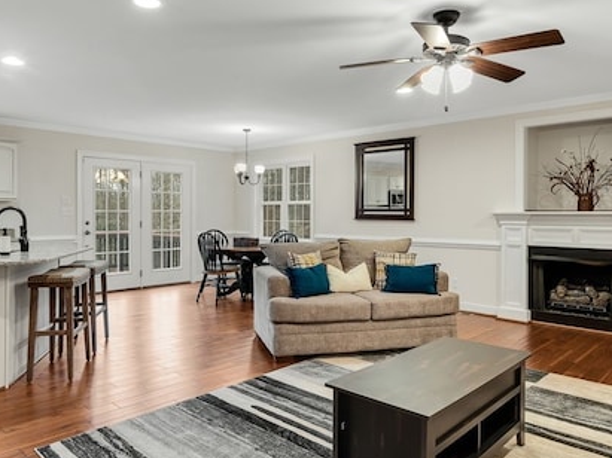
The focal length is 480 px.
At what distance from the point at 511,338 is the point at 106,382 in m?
3.62

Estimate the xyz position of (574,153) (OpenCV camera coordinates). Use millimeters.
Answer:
(3023, -853, 5421)

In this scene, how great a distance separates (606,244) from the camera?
486 cm

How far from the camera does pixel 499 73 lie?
3106mm

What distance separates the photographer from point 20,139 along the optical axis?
241 inches

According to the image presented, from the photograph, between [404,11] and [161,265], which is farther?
[161,265]

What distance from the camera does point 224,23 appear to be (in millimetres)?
3016

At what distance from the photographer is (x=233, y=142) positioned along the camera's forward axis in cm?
794

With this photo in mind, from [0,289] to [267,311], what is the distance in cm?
195

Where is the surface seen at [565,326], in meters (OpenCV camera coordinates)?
(2.75, 1.03, 5.16)

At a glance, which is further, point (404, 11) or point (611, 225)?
point (611, 225)

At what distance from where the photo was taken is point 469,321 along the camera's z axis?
539 cm

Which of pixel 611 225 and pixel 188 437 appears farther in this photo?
pixel 611 225

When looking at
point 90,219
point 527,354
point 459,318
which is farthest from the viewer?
point 90,219

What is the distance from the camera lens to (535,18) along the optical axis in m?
2.94

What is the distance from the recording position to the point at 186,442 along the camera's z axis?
2.55 meters

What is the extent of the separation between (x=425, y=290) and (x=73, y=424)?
2.90 m

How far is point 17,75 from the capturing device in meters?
4.16

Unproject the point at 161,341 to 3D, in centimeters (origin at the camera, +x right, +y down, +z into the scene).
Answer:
(-134, 103, 447)

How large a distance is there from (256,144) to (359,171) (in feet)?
7.11

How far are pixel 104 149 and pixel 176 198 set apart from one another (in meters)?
1.40

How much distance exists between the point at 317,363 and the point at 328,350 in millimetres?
175

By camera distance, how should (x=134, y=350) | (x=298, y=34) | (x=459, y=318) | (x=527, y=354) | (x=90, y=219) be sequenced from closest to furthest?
(x=527, y=354) < (x=298, y=34) < (x=134, y=350) < (x=459, y=318) < (x=90, y=219)
